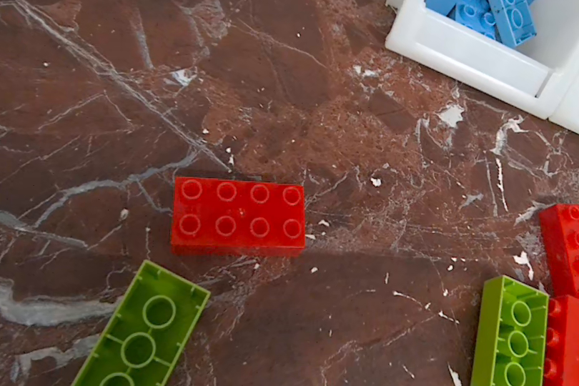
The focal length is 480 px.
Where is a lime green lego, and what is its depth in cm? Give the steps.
Position in the image: (510, 347)
Edge pixels: (476, 343), (544, 349)
Span in pixels = sqrt((544 - 476)^2 + (349 - 343)^2) = 68 px
Real span ≈ 4.0 cm
Depth = focal length * real span / span in pixels = 480 * 4.0 / 68 = 28.2 cm
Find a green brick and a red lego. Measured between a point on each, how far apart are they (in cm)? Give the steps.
Green brick: pixel (119, 383), depth ≈ 19.6 cm
Red lego: pixel (234, 216), depth ≈ 23.4 cm
Offset in the image plane ≈ 7.1 cm
Depth offset = 23.4 - 19.6 = 3.8 cm
Straight-line distance = sqrt(offset in the image plane^2 + depth offset^2) = sqrt(7.1^2 + 3.8^2) = 8.1 cm
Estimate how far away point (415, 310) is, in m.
0.27
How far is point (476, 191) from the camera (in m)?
0.31
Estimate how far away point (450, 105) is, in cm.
33.0
